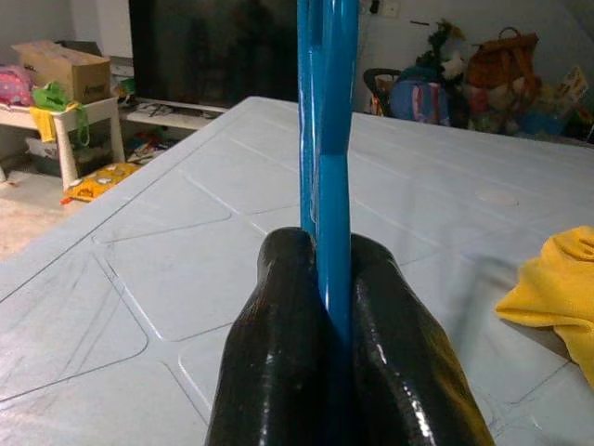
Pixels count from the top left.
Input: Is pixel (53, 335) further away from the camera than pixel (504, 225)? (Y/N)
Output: N
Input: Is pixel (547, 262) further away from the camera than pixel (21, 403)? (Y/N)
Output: Y
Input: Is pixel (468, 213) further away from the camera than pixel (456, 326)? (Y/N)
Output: Y
